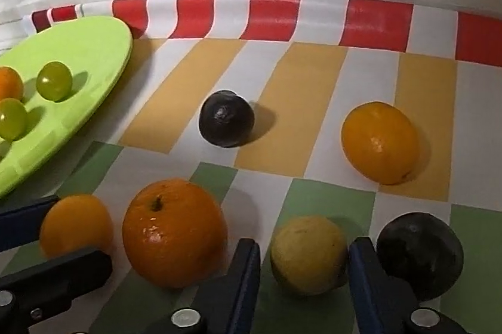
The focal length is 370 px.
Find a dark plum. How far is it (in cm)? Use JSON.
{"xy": [421, 254], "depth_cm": 10.8}
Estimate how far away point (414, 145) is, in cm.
14.3
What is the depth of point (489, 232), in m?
0.134
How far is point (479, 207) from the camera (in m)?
0.142
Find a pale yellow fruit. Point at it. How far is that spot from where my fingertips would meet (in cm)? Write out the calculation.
Where the fingertips would meet: pixel (306, 251), depth ~ 12.9 cm
Pale yellow fruit: pixel (310, 254), depth ~ 11.1 cm
Forward = object depth - fingertip depth = 11.1 - 12.9 = -1.8 cm
Right of the fingertips ~ 0.1 cm
Down from the fingertips ~ -0.4 cm
Total distance = sqrt(forward**2 + right**2 + down**2) = sqrt((-1.8)**2 + 0.1**2 + (-0.4)**2) = 1.8 cm
